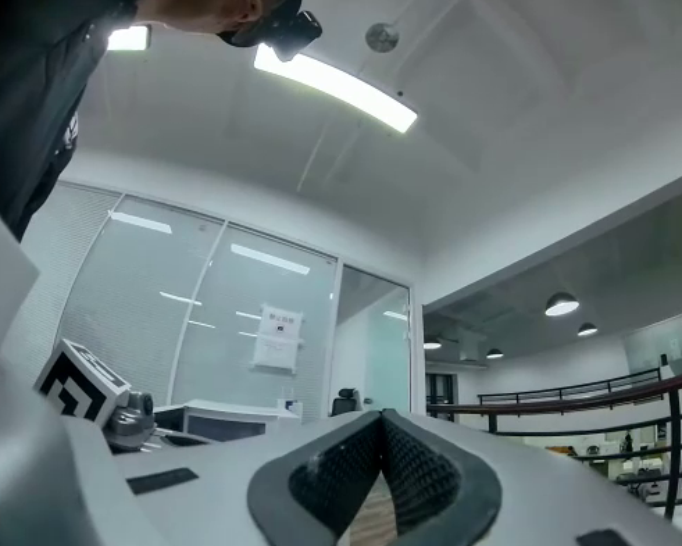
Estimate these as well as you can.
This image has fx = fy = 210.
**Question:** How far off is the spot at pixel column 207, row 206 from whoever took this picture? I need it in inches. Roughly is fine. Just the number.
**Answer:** 73

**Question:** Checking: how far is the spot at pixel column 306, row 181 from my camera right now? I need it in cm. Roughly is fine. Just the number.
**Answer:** 246

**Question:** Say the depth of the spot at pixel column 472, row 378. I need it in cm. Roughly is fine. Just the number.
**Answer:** 535

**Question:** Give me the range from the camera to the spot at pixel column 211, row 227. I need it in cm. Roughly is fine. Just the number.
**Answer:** 178

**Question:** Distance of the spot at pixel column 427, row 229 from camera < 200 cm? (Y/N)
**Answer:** N.

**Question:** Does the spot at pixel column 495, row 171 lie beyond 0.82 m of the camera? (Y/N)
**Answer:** Y.

